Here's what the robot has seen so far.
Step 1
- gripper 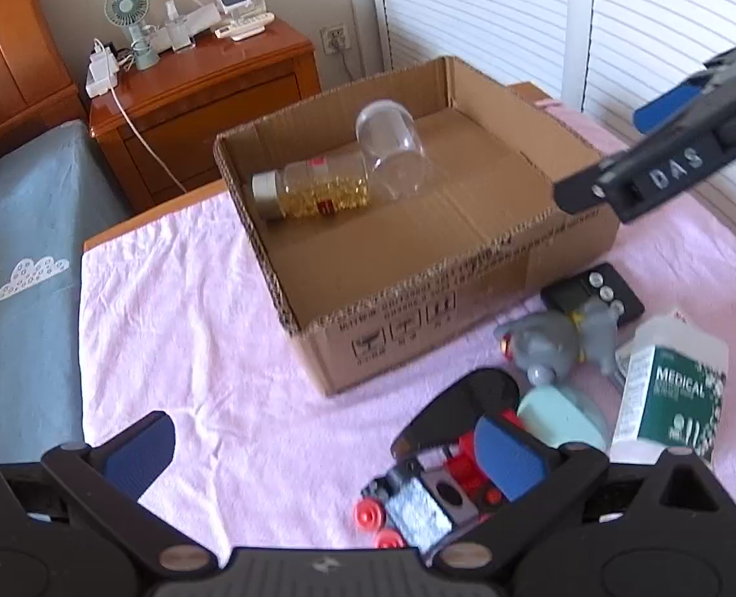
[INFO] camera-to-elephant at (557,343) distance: 256mm.
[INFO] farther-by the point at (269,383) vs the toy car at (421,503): 103mm.
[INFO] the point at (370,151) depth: 373mm.
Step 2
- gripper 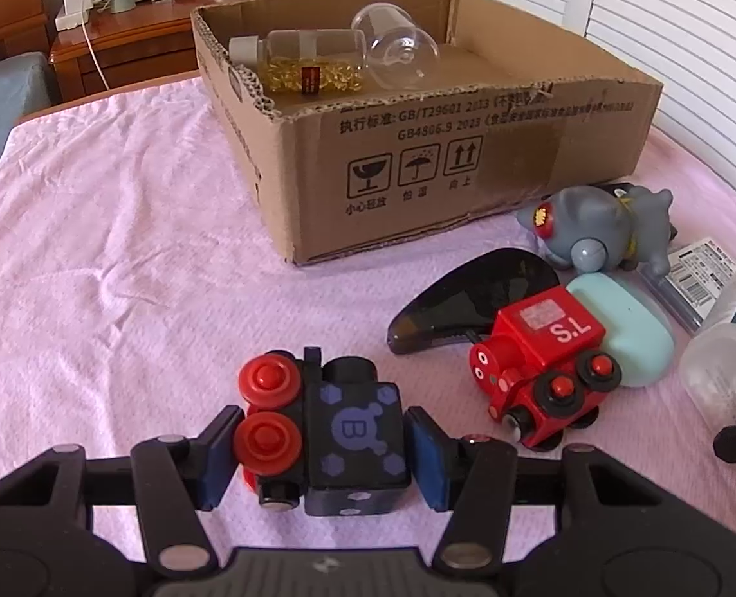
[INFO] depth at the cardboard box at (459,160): 211mm.
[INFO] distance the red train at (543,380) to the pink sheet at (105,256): 203mm.
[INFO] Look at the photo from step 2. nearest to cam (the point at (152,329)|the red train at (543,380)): The red train at (543,380).
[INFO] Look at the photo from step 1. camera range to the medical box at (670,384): 222mm.
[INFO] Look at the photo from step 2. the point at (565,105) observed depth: 214mm.
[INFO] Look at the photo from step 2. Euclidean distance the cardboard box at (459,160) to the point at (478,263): 48mm.
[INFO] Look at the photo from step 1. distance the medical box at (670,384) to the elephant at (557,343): 72mm.
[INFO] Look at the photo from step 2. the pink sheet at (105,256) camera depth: 211mm.
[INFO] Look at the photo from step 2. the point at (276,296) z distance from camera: 198mm.
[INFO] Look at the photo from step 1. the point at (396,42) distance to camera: 1231mm.
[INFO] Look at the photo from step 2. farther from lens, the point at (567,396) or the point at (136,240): The point at (136,240).
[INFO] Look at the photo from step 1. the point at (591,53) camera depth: 610mm.
